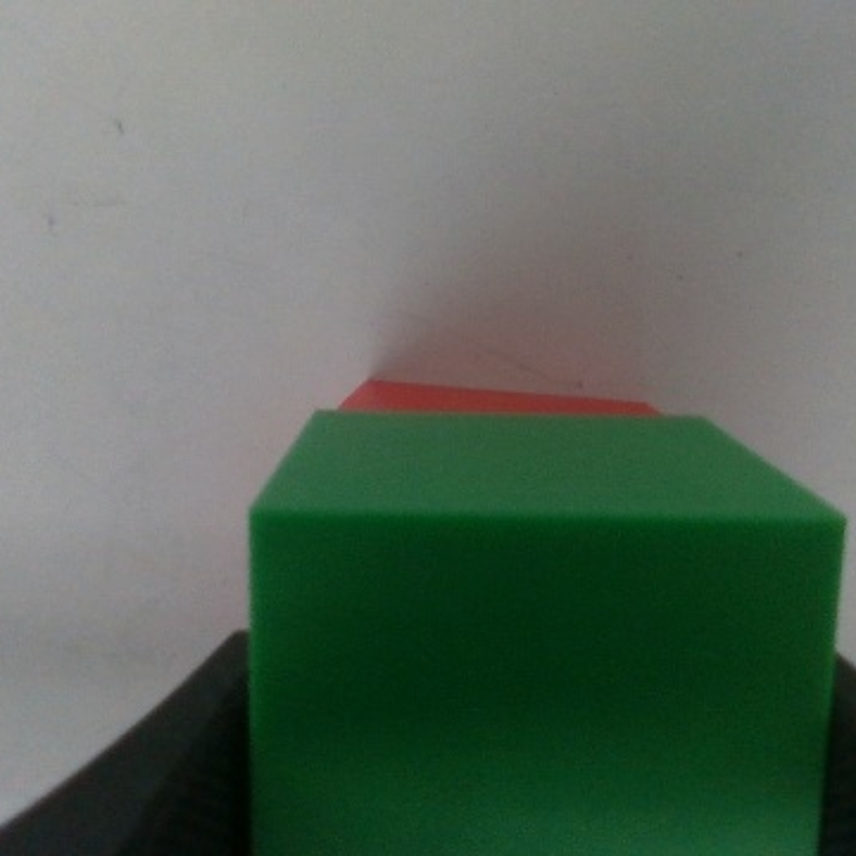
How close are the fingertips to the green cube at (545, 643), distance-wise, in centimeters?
Approximately 2.8 cm.
